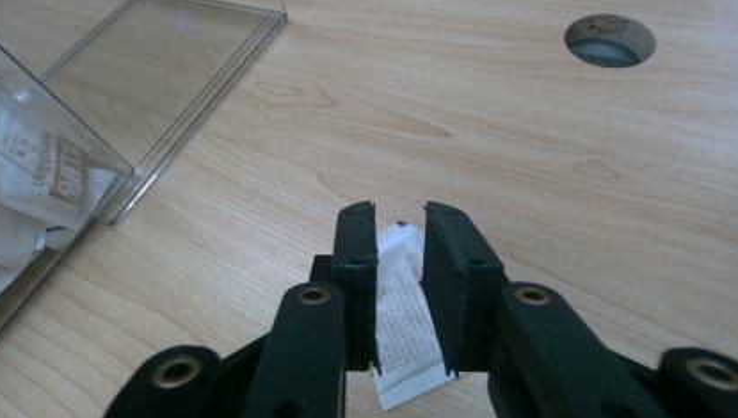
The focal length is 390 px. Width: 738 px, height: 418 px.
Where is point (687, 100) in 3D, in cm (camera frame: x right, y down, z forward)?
(16.7, -5.7, 20.3)

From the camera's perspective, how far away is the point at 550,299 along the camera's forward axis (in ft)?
0.230

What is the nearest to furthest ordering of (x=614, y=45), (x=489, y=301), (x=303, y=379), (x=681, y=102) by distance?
(x=303, y=379)
(x=489, y=301)
(x=681, y=102)
(x=614, y=45)

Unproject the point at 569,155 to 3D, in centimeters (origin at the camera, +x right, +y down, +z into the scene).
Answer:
(10.1, -2.7, 19.5)

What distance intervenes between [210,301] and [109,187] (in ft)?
0.310

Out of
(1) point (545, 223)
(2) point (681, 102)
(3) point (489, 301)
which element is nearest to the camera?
(3) point (489, 301)

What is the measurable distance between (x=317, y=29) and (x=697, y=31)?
0.233m

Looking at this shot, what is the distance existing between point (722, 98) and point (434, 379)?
206 millimetres

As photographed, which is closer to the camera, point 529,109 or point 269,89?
point 529,109

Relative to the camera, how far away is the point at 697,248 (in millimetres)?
165

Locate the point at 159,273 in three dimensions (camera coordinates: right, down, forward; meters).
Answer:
(-0.104, 0.032, 0.190)

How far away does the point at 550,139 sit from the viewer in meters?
0.201

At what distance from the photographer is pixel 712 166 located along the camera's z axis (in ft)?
0.600

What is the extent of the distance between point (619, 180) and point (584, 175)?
0.016 metres

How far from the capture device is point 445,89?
8.94 inches

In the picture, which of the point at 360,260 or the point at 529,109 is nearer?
the point at 360,260

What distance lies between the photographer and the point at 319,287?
0.240ft

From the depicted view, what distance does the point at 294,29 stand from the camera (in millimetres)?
273

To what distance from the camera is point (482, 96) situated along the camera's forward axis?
22.1 centimetres

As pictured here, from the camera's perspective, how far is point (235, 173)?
0.707 feet

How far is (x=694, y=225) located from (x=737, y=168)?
1.57 inches

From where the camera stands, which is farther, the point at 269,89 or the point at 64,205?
the point at 269,89
